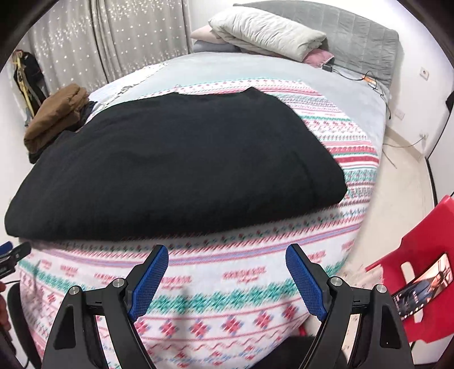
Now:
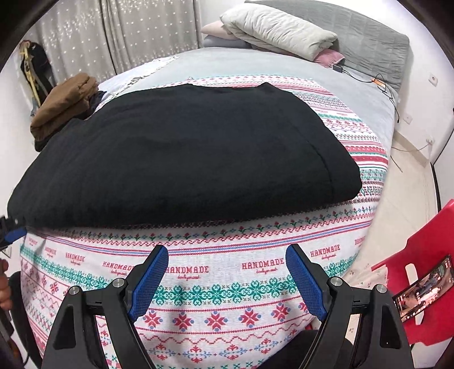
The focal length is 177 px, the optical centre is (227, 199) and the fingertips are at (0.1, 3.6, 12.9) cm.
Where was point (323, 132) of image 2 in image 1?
[306, 137]
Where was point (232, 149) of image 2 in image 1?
[215, 159]
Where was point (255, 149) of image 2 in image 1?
[238, 158]
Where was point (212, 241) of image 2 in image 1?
[195, 251]
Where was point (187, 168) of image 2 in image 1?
[171, 180]
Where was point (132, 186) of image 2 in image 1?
[119, 199]
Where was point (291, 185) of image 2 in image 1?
[272, 194]
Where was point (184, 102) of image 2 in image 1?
[170, 111]
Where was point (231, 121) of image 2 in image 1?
[214, 131]
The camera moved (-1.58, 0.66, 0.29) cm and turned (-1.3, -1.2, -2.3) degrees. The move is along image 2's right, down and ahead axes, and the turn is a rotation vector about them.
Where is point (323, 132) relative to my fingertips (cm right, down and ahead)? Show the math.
In image 1: (306, 137)
Lens distortion: too large to triangulate
Estimated depth ≈ 19.7 cm
Right of the camera ≈ 12.8 cm
Down from the camera ≈ -8.9 cm
From the fingertips = (right, down, depth) − fingertips = (12.8, -8.9, 19.7) − (0.1, 3.6, 12.9) = (12.7, -12.5, 6.8) cm
Between the fingers? no
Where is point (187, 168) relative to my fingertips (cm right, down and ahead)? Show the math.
In image 1: (171, 180)
Lens distortion: too large to triangulate
Estimated depth ≈ 17.3 cm
Right of the camera = (x − centre x) × depth / focal length = (187 − 227) × 17.3 / 177 = -3.9 cm
Down from the camera = (y − centre y) × depth / focal length = (168 − 199) × 17.3 / 177 = -3.0 cm
From the fingertips = (right, down, depth) − fingertips = (-3.9, -3.0, 17.3) − (0.1, 3.6, 12.9) = (-4.0, -6.6, 4.4) cm
Between the fingers? no
